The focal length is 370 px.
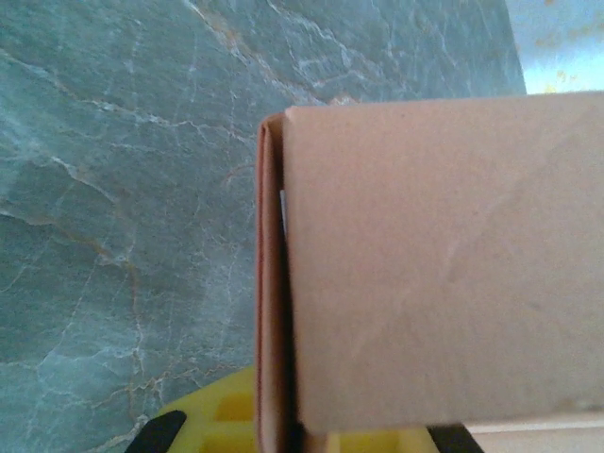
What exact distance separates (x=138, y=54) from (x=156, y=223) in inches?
2.43

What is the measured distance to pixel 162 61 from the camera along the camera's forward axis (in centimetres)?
13.9

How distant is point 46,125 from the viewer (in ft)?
0.380

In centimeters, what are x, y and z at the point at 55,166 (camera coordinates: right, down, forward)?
(-7.8, -2.0, 11.8)

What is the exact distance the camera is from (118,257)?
13.4 cm

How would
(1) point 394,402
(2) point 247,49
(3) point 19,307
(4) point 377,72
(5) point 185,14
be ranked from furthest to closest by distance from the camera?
(4) point 377,72 → (2) point 247,49 → (5) point 185,14 → (3) point 19,307 → (1) point 394,402

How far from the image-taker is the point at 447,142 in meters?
0.061

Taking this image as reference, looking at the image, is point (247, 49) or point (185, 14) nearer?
point (185, 14)

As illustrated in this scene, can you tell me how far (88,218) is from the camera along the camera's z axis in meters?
0.126

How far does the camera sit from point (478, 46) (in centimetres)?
33.9

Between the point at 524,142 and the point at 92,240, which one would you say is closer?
the point at 524,142

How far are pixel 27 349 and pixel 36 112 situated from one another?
0.075m

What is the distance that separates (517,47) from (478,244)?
464 millimetres

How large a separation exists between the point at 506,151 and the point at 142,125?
0.121 meters

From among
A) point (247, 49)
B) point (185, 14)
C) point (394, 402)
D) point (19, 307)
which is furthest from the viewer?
point (247, 49)

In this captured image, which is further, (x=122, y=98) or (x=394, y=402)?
(x=122, y=98)

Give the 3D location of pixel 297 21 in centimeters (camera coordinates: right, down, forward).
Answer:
(0.0, -10.3, 18.4)

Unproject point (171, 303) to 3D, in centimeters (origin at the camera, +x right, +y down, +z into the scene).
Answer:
(-5.1, 3.1, 15.0)

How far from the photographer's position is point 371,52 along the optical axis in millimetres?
228

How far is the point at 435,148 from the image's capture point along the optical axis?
0.061 m

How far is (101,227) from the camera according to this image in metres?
0.129

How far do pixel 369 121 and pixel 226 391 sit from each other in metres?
0.061
